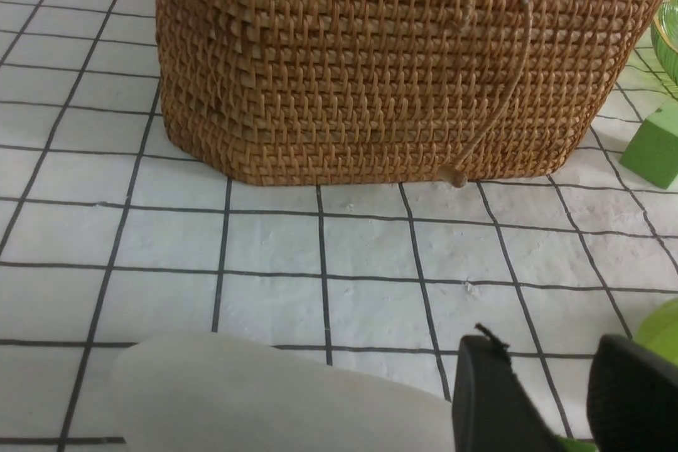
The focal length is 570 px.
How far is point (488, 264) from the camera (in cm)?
28.3
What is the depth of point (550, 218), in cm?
31.6
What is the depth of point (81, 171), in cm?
28.9
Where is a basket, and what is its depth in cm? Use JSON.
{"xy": [328, 91], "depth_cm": 26.3}
